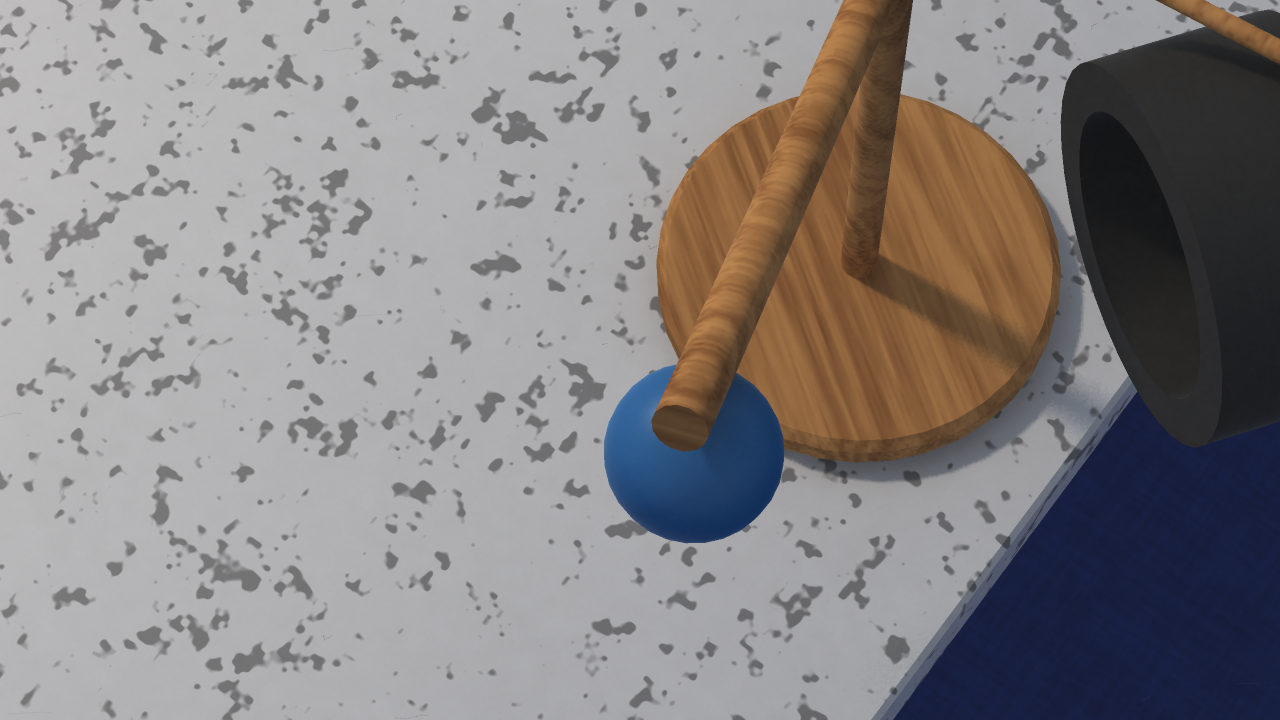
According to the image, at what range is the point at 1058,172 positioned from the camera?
3.140ft

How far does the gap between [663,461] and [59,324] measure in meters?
0.383

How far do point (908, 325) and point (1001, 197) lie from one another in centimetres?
5.6

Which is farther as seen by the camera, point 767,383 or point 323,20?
point 323,20

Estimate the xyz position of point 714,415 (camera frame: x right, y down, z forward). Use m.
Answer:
(0.016, 0.012, 0.598)

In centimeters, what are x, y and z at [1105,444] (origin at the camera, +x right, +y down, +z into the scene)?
(25.8, 4.7, 158.4)

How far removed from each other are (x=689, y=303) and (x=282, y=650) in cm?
17.1

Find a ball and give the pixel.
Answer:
(699,477)

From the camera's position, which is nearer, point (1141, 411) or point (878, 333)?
point (878, 333)

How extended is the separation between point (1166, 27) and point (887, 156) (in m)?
0.173

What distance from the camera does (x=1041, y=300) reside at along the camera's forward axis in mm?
923

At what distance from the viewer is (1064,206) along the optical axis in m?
0.952

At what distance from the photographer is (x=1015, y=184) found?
3.083 feet

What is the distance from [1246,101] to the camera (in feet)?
2.250

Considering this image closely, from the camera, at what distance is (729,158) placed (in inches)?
37.22

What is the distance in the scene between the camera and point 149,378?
932 mm

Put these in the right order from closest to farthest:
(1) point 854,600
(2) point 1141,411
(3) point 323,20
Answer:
(1) point 854,600
(3) point 323,20
(2) point 1141,411

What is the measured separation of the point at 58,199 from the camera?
95.9cm
